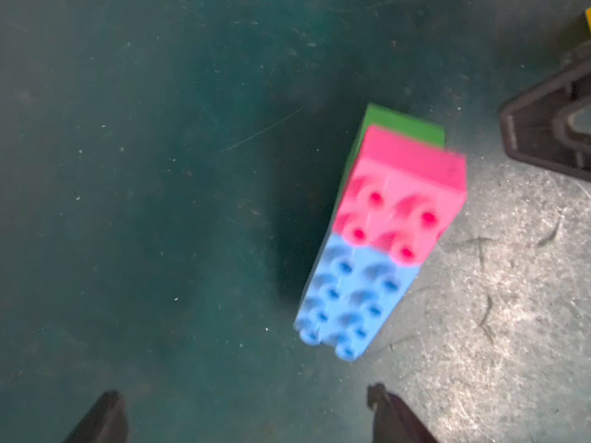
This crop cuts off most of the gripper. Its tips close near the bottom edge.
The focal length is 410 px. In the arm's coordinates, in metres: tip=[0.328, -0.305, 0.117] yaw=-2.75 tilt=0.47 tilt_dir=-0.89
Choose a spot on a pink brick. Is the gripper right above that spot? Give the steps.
Pink brick: at (402, 201)
Where the gripper would land: (279, 296)
Error right in the image ≈ 0.044 m
Error up in the image ≈ 0.046 m
Image right, in the arm's axes = (cos(yaw), sin(yaw)) = (cos(-2.75), sin(-2.75)) = (-0.924, -0.382)
Image up, in the arm's axes = (-sin(yaw), cos(yaw)) = (0.382, -0.924)
Move = error right * image right + error up * image up = 0.044 * (-0.924, -0.382) + 0.046 * (0.382, -0.924) = (-0.023, -0.059) m
New position = tip + move = (0.328, -0.305) + (-0.023, -0.059) = (0.305, -0.364) m
Distance to move = sqrt((-0.023)^2 + (-0.059)^2) = 0.063 m
Lined up (within 0.02 m)? 0.063 >= 0.02, so no
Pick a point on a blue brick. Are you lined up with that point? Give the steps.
Blue brick: at (357, 287)
Where the gripper would land: (279, 296)
Error right in the image ≈ 0.031 m
Error up in the image ≈ 0.015 m
Image right, in the arm's axes = (cos(yaw), sin(yaw)) = (cos(-2.75), sin(-2.75)) = (-0.924, -0.382)
Image up, in the arm's axes = (-sin(yaw), cos(yaw)) = (0.382, -0.924)
Move = error right * image right + error up * image up = 0.031 * (-0.924, -0.382) + 0.015 * (0.382, -0.924) = (-0.023, -0.026) m
New position = tip + move = (0.328, -0.305) + (-0.023, -0.026) = (0.305, -0.331) m
Distance to move = sqrt((-0.023)^2 + (-0.026)^2) = 0.035 m
Lined up (within 0.02 m)? 0.035 >= 0.02, so no
